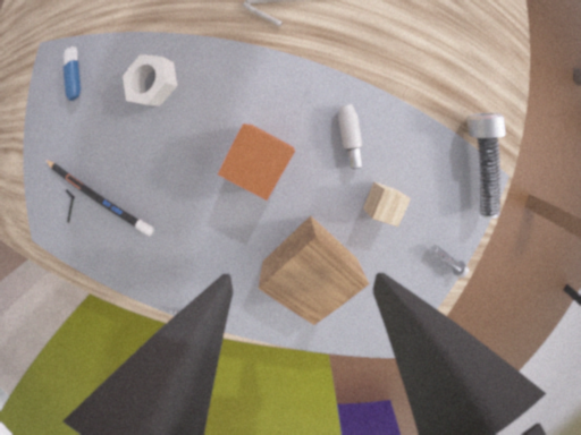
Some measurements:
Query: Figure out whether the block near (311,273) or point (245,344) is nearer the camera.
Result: block near (311,273)
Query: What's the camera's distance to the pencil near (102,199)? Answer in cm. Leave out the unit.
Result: 14.9
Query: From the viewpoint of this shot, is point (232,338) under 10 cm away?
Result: no
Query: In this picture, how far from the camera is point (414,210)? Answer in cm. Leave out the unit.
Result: 16.2
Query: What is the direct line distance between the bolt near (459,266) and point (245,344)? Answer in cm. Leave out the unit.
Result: 55.3
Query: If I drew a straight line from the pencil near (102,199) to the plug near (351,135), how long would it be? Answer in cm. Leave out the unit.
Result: 19.5
